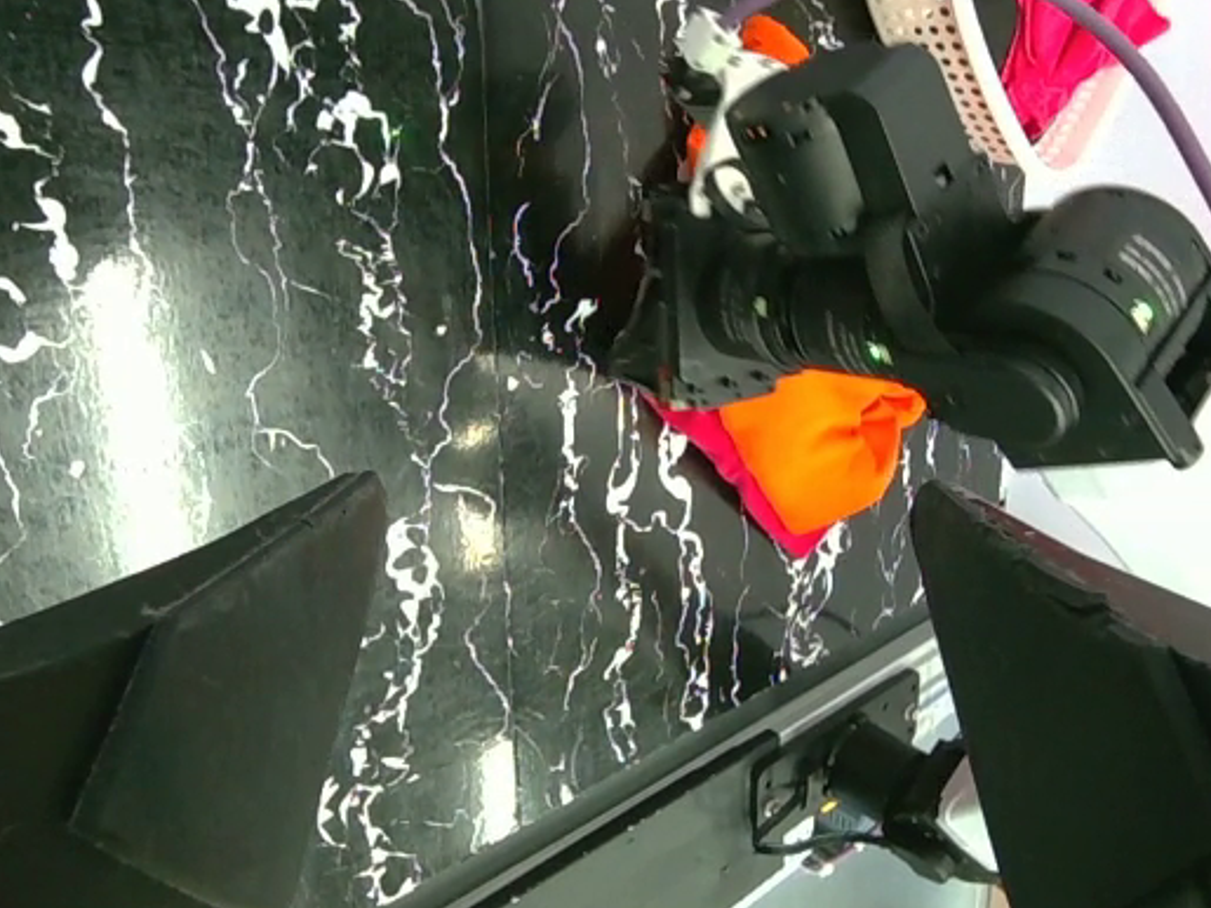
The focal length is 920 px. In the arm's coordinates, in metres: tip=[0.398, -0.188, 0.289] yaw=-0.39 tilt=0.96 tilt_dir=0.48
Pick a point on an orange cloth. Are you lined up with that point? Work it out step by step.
Orange cloth: at (817, 443)
Spot straight below the gripper: (171, 330)
Gap right in the picture ≈ 0.311 m
Gap up in the picture ≈ -0.082 m
Picture right, in the arm's axes = (cos(yaw), sin(yaw)) = (cos(-0.39), sin(-0.39)) = (0.925, -0.380)
Picture up, in the arm's axes = (-sin(yaw), cos(yaw)) = (0.380, 0.925)
Move = gap right · picture right + gap up · picture up = 0.311 · (0.925, -0.380) + (-0.082) · (0.380, 0.925) = (0.257, -0.194) m
Goal = tip + move = (0.398, -0.188) + (0.257, -0.194) = (0.655, -0.382) m
Distance to move = √(0.257² + (-0.194)²) = 0.322 m
Lined up (within 0.02 m)? 0.322 ≥ 0.02, so no
